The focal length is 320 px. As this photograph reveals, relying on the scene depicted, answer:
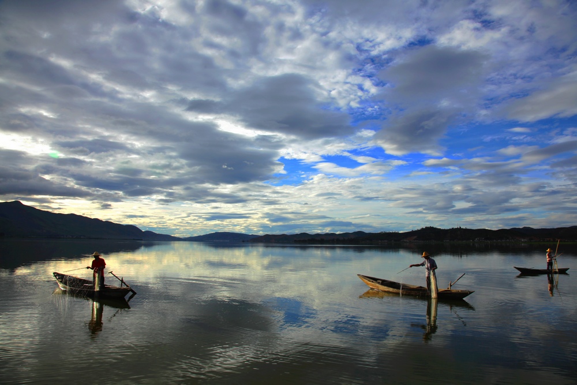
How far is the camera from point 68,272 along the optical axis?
91.6 feet

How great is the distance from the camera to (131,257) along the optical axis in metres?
49.8

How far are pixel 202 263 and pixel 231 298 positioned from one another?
2494 cm

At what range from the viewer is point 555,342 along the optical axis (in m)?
10.7

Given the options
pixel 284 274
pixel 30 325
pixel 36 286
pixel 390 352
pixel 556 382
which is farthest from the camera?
pixel 284 274

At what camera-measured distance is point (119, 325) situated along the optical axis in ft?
40.8

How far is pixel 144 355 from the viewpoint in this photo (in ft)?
30.5

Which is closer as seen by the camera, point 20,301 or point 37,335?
point 37,335

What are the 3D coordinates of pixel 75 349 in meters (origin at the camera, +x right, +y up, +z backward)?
(-6.47, -4.76, -9.70)

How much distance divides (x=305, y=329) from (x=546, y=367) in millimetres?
7287

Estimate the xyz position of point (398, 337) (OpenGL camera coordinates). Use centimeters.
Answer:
(388, -509, -1122)

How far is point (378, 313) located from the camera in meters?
14.7

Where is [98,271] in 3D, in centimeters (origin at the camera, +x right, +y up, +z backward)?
(-1034, -430, -1738)

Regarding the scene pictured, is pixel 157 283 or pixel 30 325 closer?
pixel 30 325

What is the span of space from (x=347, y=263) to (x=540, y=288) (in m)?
23.4

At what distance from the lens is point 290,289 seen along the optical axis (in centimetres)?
2134

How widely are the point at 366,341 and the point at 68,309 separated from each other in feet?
44.7

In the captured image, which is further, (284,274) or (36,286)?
(284,274)

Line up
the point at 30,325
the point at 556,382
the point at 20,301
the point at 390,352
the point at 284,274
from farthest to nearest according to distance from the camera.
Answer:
1. the point at 284,274
2. the point at 20,301
3. the point at 30,325
4. the point at 390,352
5. the point at 556,382

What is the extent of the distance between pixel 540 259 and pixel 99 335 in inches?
2413

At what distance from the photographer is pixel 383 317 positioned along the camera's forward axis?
14.1 m

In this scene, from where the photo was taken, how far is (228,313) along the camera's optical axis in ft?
48.2

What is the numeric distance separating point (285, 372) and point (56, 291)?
17.6 m
